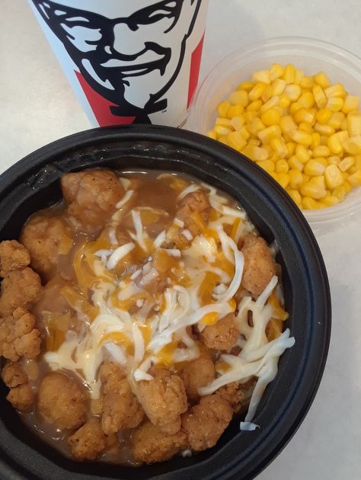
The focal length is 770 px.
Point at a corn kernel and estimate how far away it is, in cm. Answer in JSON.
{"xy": [312, 190], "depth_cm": 39.4}
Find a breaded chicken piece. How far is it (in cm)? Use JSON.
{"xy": [118, 401], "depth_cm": 30.6}
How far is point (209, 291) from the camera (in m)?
0.32
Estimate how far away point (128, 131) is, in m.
0.33
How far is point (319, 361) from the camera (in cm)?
30.7
